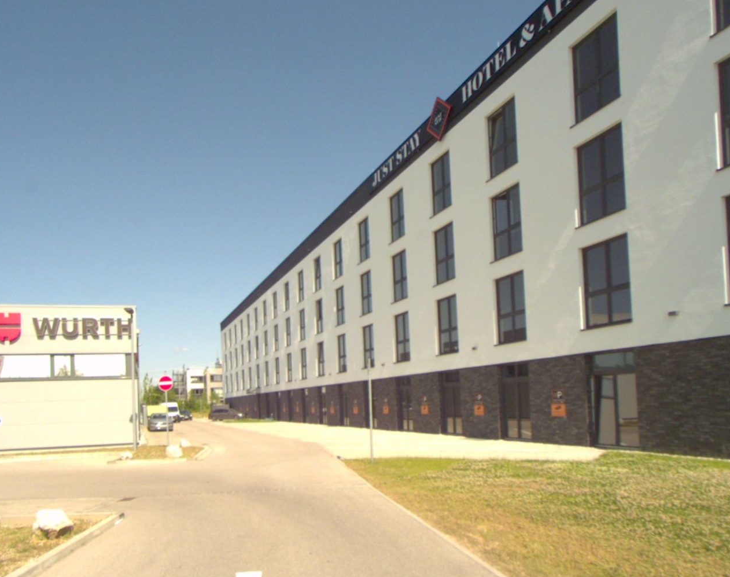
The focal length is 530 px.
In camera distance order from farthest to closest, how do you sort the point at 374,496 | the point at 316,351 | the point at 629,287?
the point at 316,351 → the point at 629,287 → the point at 374,496

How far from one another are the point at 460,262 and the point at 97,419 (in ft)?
57.5

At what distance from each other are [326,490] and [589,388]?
984cm

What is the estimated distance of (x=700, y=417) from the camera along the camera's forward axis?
13914mm

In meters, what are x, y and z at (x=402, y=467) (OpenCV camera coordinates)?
(0.98, 4.82, 14.02)

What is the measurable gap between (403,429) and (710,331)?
16.2 m

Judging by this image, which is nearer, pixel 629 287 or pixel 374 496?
pixel 374 496

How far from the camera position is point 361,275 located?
33.0 m

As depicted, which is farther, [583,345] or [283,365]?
[283,365]

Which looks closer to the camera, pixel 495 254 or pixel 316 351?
pixel 495 254

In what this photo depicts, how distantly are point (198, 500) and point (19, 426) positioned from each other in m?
15.7

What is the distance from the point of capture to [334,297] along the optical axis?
120 ft

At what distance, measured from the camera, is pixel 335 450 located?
62.0 ft

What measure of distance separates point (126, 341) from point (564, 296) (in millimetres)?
18205

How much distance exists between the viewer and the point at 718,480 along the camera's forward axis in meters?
10.5

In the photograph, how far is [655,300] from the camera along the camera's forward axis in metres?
15.4

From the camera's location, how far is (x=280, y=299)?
170 feet

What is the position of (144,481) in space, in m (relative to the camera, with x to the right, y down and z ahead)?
(-5.95, 5.10, 12.81)

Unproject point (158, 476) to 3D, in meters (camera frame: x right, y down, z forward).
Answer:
(-5.86, 5.21, 13.54)

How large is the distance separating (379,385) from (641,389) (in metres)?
16.0

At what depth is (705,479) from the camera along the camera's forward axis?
427 inches

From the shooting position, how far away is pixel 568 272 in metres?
18.2

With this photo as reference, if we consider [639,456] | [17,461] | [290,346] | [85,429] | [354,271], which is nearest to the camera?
[639,456]
